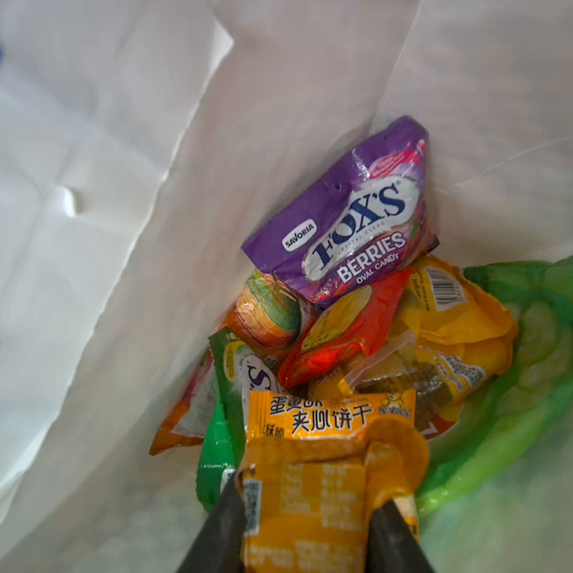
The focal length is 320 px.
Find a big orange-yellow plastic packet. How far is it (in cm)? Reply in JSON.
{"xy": [314, 486], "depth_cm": 7.6}
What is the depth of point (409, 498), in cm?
7.6
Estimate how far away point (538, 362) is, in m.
0.184
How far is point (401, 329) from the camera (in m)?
0.200
